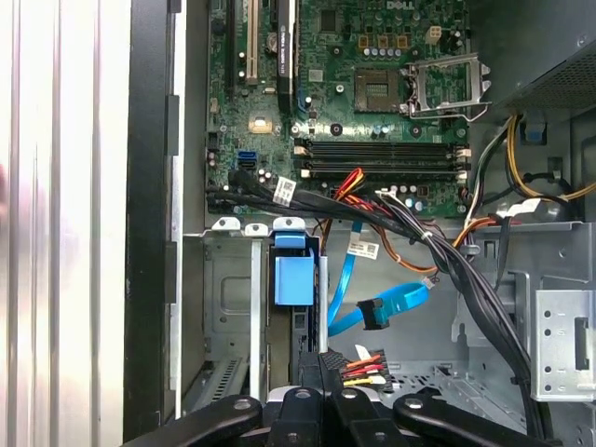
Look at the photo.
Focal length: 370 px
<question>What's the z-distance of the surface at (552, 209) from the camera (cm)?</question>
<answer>34.3</answer>
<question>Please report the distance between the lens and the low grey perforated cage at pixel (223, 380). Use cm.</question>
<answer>28.9</answer>
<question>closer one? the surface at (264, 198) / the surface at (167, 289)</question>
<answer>surface at (167, 289)</answer>
